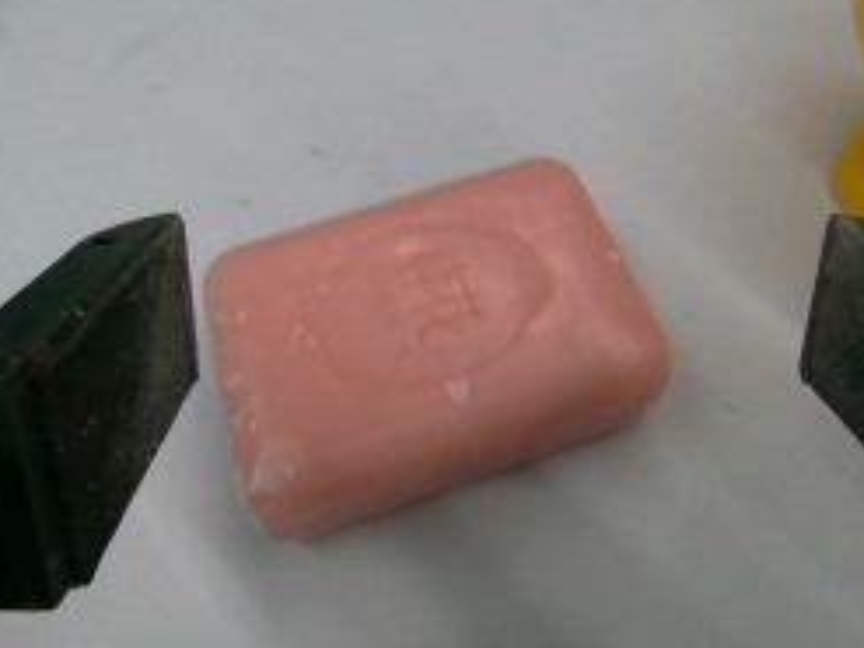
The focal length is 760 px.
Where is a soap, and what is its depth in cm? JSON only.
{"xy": [432, 334], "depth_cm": 13.2}
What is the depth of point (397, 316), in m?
0.134
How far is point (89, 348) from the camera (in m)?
0.071
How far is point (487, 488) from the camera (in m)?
0.144
